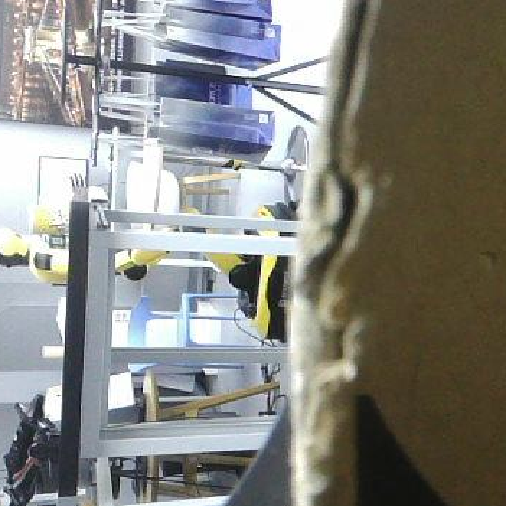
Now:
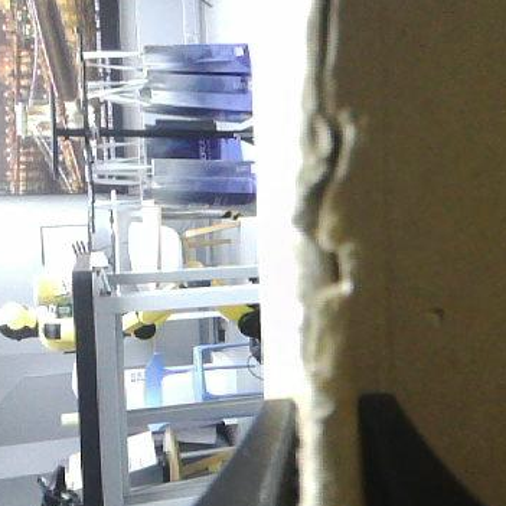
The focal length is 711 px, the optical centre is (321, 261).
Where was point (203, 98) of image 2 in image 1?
[219, 40]
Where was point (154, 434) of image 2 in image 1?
[134, 376]
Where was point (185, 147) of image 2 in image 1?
[195, 89]
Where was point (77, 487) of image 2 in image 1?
[54, 418]
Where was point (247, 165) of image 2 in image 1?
[256, 114]
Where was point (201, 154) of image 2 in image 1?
[210, 98]
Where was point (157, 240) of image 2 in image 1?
[157, 182]
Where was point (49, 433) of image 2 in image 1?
[30, 363]
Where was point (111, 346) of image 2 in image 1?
[103, 282]
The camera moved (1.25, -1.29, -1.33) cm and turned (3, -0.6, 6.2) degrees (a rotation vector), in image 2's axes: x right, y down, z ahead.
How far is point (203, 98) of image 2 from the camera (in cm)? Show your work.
Match in image 1: (219, 40)
Lens distortion: small
Without the rotation = (219, 40) rotated by (-3, 0.6, -6.2) degrees = (207, 92)
Shift in y = 92 - 98 = -6 px, too small to triangulate
Depth by eye ≈ 234.9 cm
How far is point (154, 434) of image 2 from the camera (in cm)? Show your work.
Match in image 1: (134, 376)
Lens distortion: small
Without the rotation = (134, 376) rotated by (-3, 0.6, -6.2) degrees = (156, 434)
Shift in x = 156 - 154 = 2 px, too small to triangulate
Depth by eye ≈ 356.8 cm
